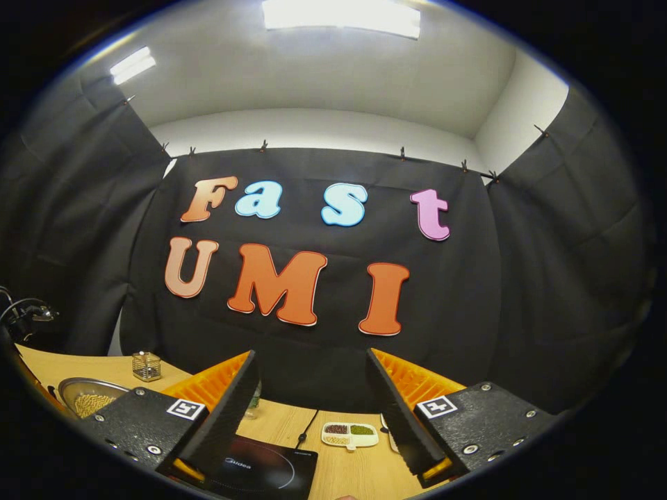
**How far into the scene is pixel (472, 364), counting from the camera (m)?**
around 0.625 meters

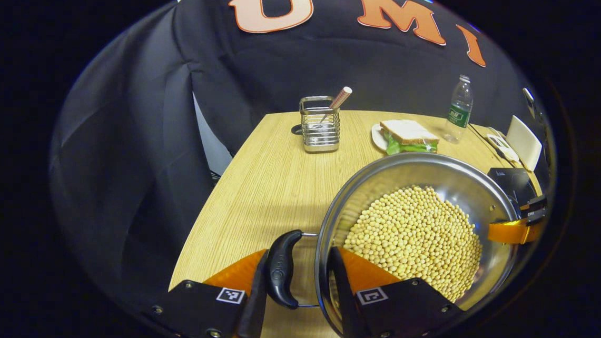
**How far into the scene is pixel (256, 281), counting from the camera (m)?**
around 0.082 meters

